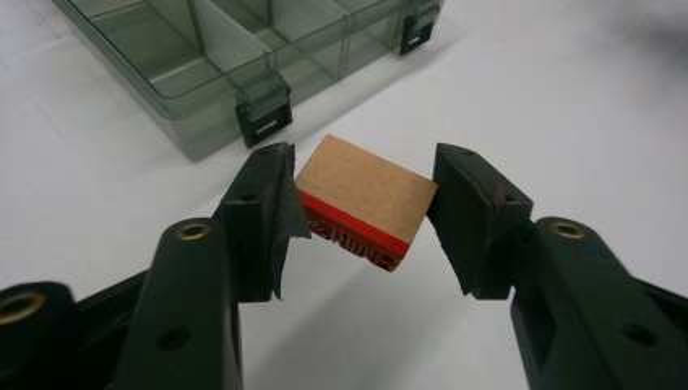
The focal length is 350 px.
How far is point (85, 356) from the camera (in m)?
0.06
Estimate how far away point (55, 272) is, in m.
0.13
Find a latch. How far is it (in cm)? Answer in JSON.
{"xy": [263, 108], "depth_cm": 15.7}
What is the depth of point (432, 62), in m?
0.23
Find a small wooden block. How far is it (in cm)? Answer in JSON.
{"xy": [365, 199], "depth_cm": 9.9}
